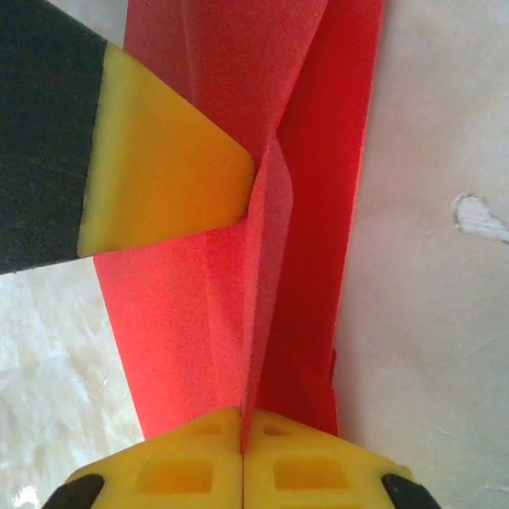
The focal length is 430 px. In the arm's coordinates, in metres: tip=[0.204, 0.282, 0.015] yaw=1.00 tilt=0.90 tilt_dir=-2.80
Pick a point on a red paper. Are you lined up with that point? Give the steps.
Red paper: pixel (195, 312)
Spot straight below the gripper: (263, 423)
Error right in the picture: about -0.023 m
Error up in the picture: about 0.025 m
Picture right, in the arm's axes = (cos(yaw), sin(yaw)) = (cos(1.00), sin(1.00)) = (0.540, 0.841)
Picture up, in the arm's axes = (-sin(yaw), cos(yaw)) = (-0.841, 0.540)
Move = error right * picture right + error up * picture up = -0.023 * (0.540, 0.841) + 0.025 * (-0.841, 0.540) = (-0.033, -0.006) m
New position = tip + move = (0.204, 0.282) + (-0.033, -0.006) = (0.171, 0.276) m
Length of the move = sqrt((-0.033)^2 + (-0.006)^2) = 0.034 m
Lined up (within 0.02 m)? 0.034 >= 0.02, so no
